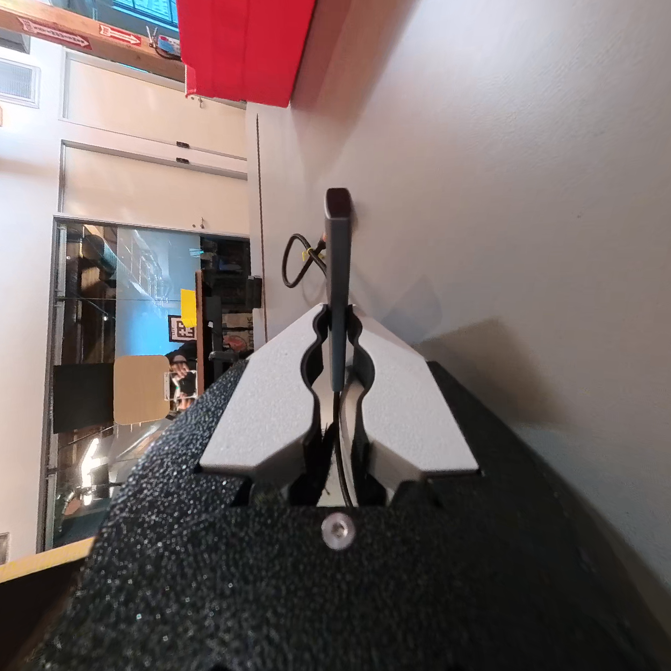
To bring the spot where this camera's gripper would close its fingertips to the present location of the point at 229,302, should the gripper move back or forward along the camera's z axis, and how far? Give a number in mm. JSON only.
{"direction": "forward", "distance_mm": 1852}

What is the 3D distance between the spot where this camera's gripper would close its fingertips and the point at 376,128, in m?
0.100

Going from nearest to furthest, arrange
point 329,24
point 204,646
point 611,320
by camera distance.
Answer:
point 204,646, point 611,320, point 329,24

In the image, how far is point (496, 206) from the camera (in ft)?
0.293

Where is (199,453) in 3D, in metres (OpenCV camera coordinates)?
(-0.032, 0.028, 0.066)

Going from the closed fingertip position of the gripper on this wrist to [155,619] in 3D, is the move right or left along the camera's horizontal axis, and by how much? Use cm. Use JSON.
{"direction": "left", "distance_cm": 2.6}

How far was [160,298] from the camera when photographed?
3.566 m

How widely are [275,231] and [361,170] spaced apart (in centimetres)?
25.8

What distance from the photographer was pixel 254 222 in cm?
58.6

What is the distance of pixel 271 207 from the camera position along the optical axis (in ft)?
1.384

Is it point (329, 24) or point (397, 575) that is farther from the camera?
point (329, 24)

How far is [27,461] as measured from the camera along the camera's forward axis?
281.6 cm

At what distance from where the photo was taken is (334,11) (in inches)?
7.86

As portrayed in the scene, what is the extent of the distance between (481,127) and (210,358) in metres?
1.554

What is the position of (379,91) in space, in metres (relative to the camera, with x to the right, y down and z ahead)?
(0.023, -0.130, 0.150)

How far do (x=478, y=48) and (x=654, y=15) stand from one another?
0.169 feet

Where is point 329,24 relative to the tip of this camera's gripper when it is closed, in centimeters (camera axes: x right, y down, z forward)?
(-0.5, -21.6, 5.8)

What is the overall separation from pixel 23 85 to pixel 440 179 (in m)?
5.553

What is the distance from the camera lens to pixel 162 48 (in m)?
2.553

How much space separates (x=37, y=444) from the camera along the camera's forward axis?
9.408ft

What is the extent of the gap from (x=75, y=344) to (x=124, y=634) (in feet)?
14.000

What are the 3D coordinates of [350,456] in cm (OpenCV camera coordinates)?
(1.0, 8.0, 18.7)

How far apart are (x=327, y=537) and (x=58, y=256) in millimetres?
4549

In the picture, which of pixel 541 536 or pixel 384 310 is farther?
pixel 384 310

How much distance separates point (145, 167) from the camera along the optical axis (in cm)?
367.4

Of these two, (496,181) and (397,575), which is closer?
(397,575)

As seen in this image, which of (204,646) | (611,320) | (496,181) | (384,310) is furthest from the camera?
(384,310)
